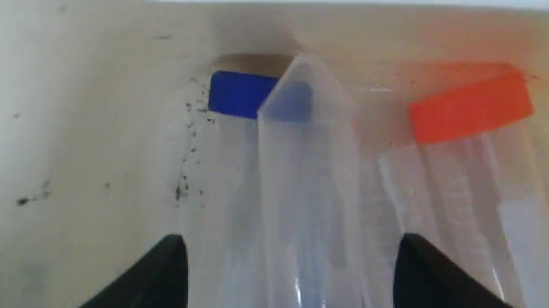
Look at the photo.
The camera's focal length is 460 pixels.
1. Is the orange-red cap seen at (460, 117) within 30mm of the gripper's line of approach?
nope
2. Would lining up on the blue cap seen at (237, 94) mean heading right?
nope
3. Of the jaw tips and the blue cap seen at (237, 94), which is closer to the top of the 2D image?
the blue cap seen at (237, 94)
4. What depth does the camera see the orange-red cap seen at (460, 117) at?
roughly 150mm
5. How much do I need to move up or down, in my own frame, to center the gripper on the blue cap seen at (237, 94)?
up by 33mm
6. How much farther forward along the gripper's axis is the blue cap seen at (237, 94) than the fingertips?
roughly 50mm
